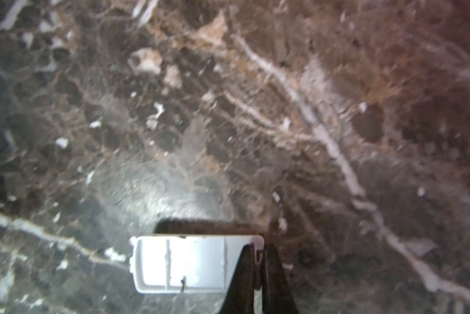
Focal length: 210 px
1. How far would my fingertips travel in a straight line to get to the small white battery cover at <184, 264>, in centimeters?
The small white battery cover at <184, 264> is 3.8 centimeters away.
